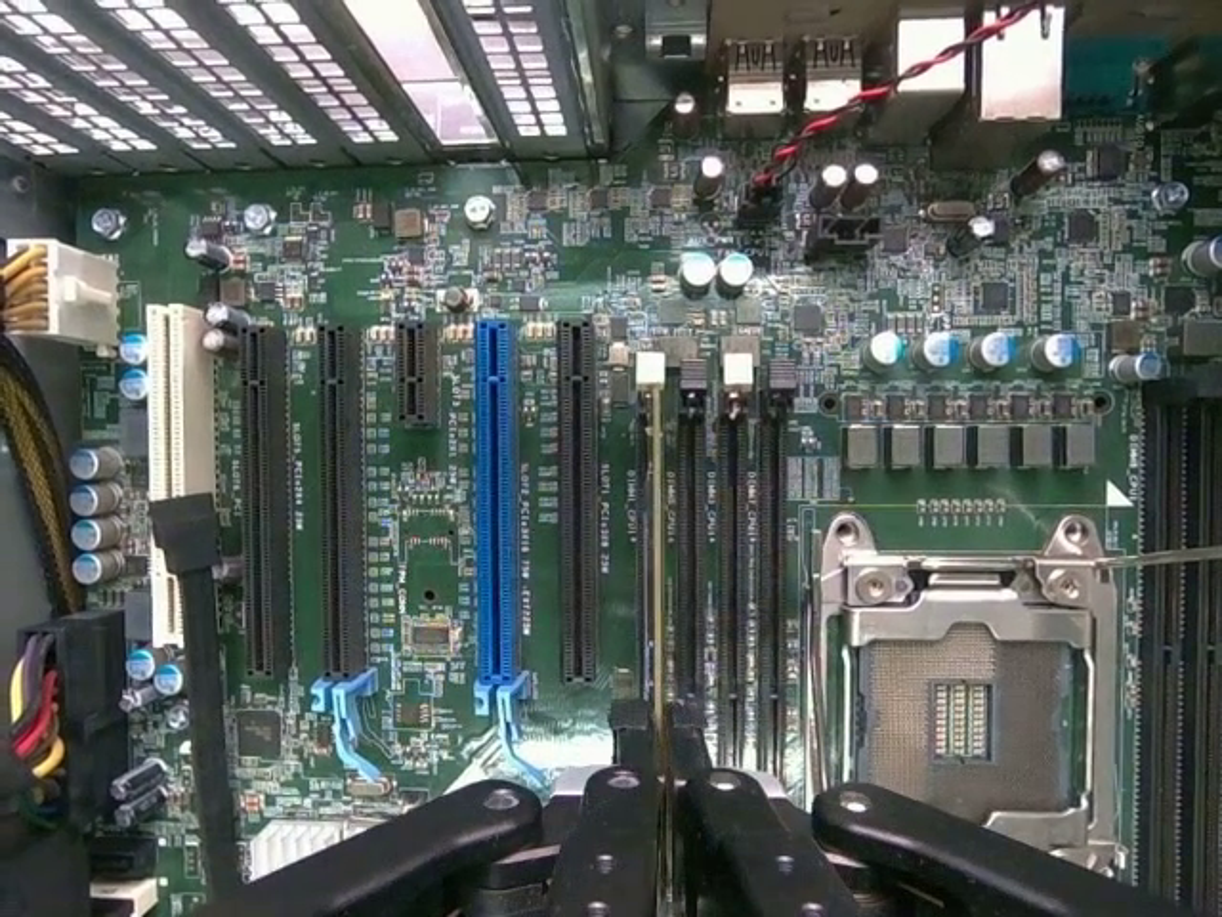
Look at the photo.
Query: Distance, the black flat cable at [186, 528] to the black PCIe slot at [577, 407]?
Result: My estimate is 9.7 centimetres.
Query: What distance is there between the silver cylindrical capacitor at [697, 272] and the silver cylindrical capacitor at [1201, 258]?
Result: My estimate is 12.0 centimetres.
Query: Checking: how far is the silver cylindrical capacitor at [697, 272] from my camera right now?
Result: About 18.1 centimetres.
